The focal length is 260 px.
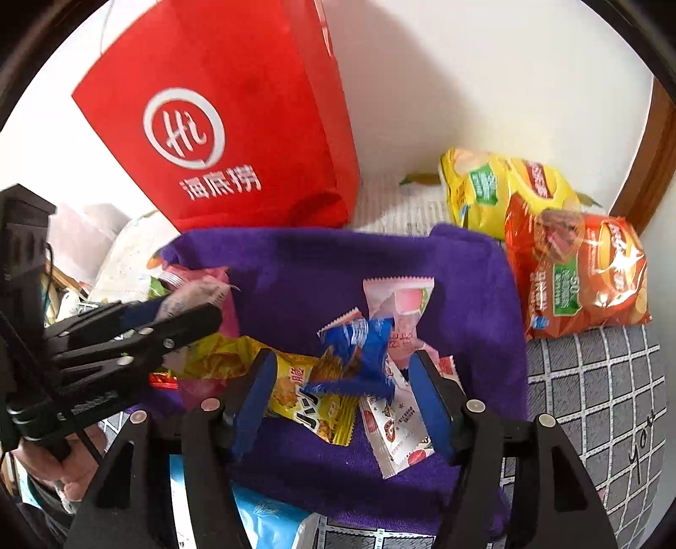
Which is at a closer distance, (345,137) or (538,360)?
(538,360)

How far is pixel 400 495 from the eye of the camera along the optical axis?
131 mm

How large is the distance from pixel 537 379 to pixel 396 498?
14.0 centimetres

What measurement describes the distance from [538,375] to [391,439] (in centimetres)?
12.9

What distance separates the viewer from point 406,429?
13.8 centimetres

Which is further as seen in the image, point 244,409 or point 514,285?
point 514,285

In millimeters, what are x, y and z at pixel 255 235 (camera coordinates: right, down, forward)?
(-86, -50, 242)

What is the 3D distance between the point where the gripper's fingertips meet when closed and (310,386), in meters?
0.033

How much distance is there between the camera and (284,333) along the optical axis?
0.710ft

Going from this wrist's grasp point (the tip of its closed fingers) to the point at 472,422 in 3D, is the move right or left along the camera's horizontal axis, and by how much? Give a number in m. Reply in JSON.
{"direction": "right", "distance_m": 0.039}

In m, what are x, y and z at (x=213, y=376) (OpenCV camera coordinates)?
(-0.096, 0.066, 0.168)

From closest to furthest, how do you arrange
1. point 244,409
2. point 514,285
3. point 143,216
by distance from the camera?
point 244,409 < point 514,285 < point 143,216

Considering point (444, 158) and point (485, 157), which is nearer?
point (485, 157)

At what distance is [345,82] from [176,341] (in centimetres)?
28.3

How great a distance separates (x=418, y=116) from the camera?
24.2cm

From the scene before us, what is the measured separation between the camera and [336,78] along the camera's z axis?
18.5 cm

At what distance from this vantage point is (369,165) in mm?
308

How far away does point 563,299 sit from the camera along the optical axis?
0.149m

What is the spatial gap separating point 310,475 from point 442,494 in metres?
0.095

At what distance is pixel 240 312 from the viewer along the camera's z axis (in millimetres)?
235

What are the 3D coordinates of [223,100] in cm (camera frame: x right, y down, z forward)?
(-8.4, -13.0, 13.3)

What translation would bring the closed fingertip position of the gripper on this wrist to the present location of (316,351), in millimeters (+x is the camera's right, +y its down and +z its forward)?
(-23, 16, 74)

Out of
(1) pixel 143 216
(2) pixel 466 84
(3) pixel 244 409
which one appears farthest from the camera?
(1) pixel 143 216

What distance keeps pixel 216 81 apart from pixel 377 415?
24.4 cm

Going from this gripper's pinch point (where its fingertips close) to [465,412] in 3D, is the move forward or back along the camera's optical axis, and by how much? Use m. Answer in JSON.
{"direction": "back", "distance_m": 0.060}

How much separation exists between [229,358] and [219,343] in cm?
1.4

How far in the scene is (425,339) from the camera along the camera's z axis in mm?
189
